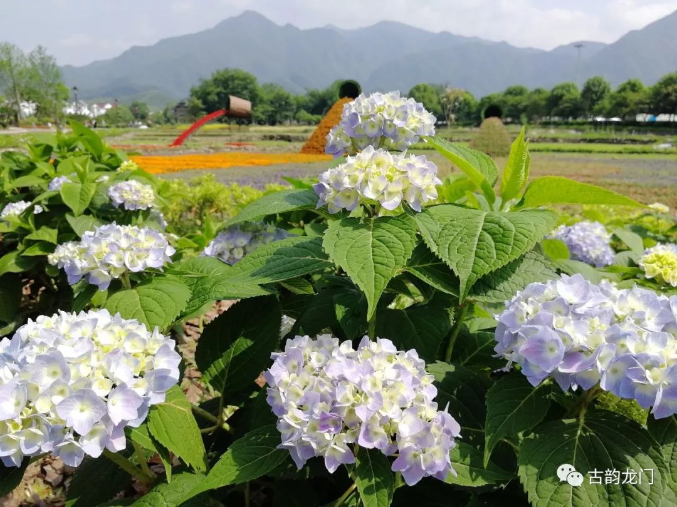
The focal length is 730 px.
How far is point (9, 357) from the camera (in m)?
0.718
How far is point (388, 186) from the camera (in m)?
0.757
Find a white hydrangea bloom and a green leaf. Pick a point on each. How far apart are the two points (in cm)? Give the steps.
White hydrangea bloom: at (378, 181), depth ≈ 75.7 cm
Green leaf: at (481, 238), depth ≈ 75.0 cm
Difference across the image ≈ 12.1 cm
Depth difference = 75.7 - 75.0 = 0.7 cm
Straight-line distance = √(difference across the image² + depth difference²) = √(12.1² + 0.7²) = 12.1 cm
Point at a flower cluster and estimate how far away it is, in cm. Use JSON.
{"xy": [360, 405], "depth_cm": 70.5}
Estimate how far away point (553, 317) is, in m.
0.715
